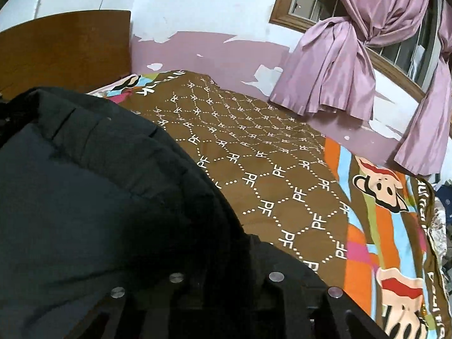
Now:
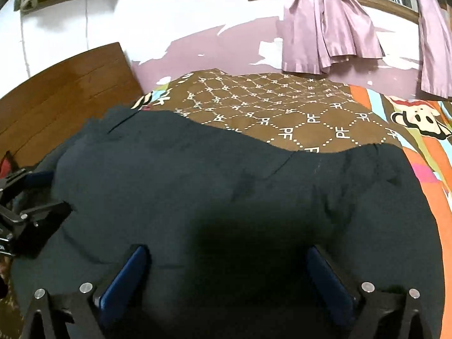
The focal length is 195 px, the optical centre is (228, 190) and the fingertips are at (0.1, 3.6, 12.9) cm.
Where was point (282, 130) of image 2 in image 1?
[247, 174]
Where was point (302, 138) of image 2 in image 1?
[261, 189]
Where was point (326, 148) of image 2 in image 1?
[280, 207]
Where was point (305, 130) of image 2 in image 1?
[268, 181]
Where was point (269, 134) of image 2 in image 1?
[234, 175]
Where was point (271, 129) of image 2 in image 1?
[237, 170]
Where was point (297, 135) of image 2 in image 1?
[258, 185]
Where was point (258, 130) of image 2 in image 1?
[225, 167]
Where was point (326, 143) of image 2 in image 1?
[281, 201]
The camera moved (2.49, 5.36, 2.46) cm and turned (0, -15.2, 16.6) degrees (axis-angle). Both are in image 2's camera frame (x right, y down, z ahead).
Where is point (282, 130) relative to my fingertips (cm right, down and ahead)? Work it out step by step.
Match in image 1: (247, 174)
Lens distortion: too large to triangulate
Depth ≈ 32.5 cm
Right of the camera ≈ 9.5 cm
Down from the camera ≈ -10.6 cm
From the fingertips = (right, down, depth) - fingertips = (9.5, -10.6, 32.5) - (0.1, 3.6, 12.9) = (9.4, -14.2, 19.6) cm
Is that point where the fingertips would close? no
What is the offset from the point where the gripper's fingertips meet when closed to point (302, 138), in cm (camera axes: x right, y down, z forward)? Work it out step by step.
Match in image 1: (261, 189)
Lens distortion: too large to triangulate
Depth ≈ 29.9 cm
Right of the camera ≈ 12.2 cm
Down from the camera ≈ -8.6 cm
From the fingertips = (right, down, depth) - fingertips = (12.2, -8.6, 29.9) - (0.1, 3.6, 12.9) = (12.1, -12.2, 17.0) cm
Is that point where the fingertips would close? no
